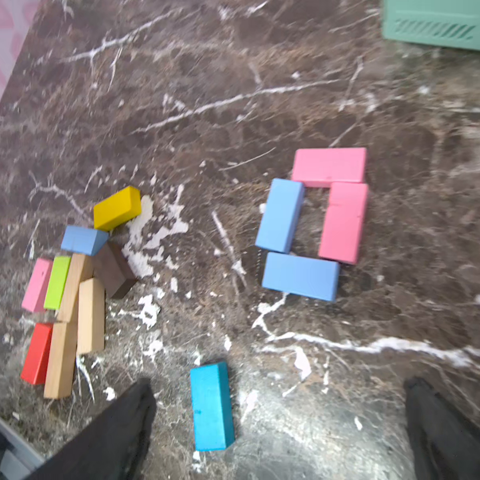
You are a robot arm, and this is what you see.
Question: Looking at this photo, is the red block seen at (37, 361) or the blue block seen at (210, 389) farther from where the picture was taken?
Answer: The red block

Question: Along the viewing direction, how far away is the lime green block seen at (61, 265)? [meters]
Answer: 0.335 m

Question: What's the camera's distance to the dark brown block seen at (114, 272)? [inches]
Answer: 11.7 in

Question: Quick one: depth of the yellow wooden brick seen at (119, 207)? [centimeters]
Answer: 31.8 cm

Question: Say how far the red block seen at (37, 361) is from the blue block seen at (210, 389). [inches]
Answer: 9.5 in

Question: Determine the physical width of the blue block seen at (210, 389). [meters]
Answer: 0.033 m

